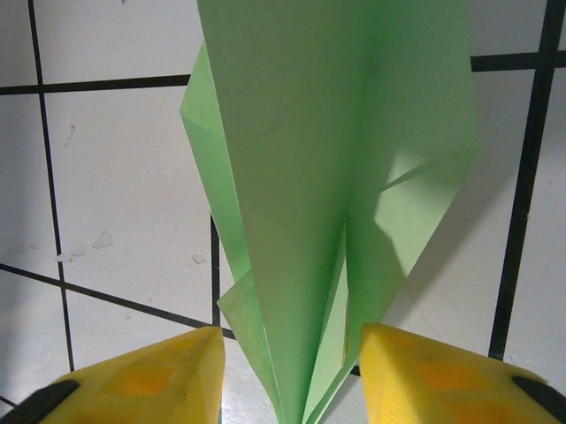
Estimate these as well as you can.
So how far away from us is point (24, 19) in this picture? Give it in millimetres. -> Approx. 162 mm.
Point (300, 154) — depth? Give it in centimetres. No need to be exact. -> Approx. 8 cm.
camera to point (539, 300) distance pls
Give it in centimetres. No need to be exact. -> Approx. 10 cm.
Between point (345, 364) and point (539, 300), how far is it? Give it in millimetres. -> Approx. 60 mm.
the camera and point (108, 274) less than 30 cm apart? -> Yes.
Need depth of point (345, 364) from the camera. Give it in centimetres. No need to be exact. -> Approx. 12 cm.
